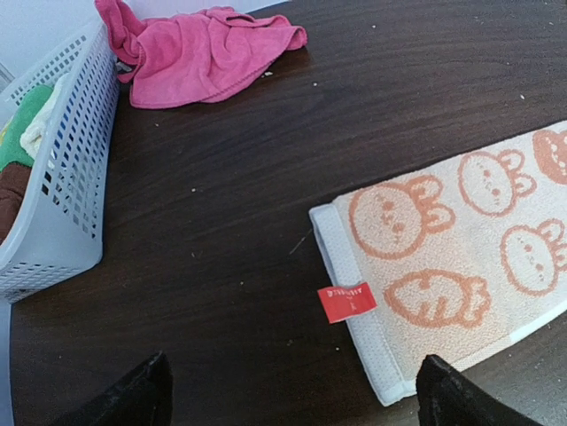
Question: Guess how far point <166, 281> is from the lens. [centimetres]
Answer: I'd say 20.3 cm.

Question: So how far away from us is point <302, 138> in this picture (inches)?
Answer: It's roughly 9.1 in from the lens.

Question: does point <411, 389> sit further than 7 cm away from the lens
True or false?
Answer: True.

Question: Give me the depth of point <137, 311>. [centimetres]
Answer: Roughly 19.8 cm.

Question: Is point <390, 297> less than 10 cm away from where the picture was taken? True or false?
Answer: False.

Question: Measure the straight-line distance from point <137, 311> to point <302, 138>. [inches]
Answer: Roughly 7.3 in in a straight line.

